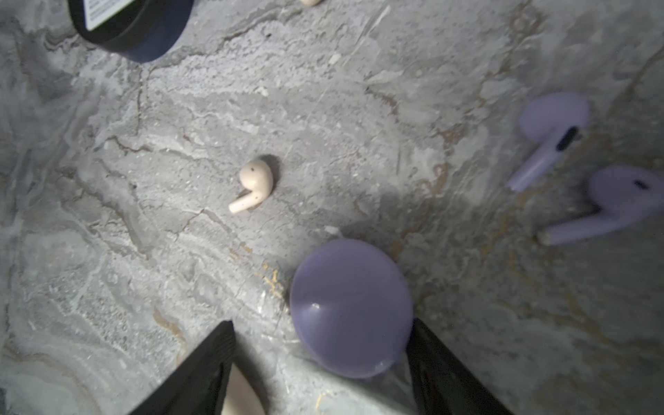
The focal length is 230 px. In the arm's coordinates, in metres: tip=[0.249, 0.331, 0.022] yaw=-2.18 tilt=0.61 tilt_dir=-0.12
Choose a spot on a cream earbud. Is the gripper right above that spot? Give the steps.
Cream earbud: at (257, 179)
Where the gripper would land: (323, 335)
Error right in the picture ≈ -0.033 m
Error up in the picture ≈ 0.062 m
Picture right, in the arm's axes = (cos(yaw), sin(yaw)) = (cos(-2.18), sin(-2.18)) = (-0.572, -0.820)
Picture up, in the arm's axes = (-sin(yaw), cos(yaw)) = (0.820, -0.572)
Move = error right * picture right + error up * picture up = -0.033 * (-0.572, -0.820) + 0.062 * (0.820, -0.572) = (0.070, -0.008) m
New position = tip + move = (0.249, 0.331) + (0.070, -0.008) = (0.319, 0.323) m
Length of the move = sqrt(0.070^2 + (-0.008)^2) = 0.070 m
Lined up (within 0.02 m)? 0.070 >= 0.02, so no
